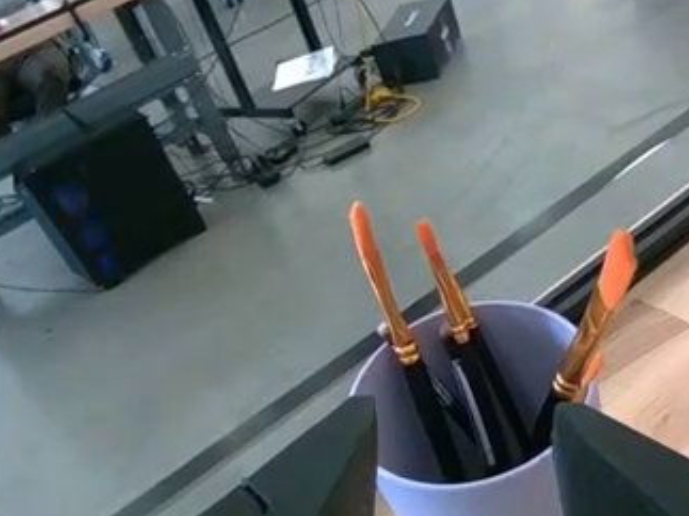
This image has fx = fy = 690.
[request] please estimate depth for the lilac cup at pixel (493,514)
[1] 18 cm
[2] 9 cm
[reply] [1]
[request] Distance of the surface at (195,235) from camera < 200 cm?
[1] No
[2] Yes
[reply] [1]
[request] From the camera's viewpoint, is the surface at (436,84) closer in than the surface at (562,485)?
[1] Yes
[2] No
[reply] [2]
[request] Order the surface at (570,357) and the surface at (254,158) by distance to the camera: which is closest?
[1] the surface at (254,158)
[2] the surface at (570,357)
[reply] [2]
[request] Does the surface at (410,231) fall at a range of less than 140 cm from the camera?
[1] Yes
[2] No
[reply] [2]
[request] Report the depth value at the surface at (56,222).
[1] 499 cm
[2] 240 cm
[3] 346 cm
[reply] [2]
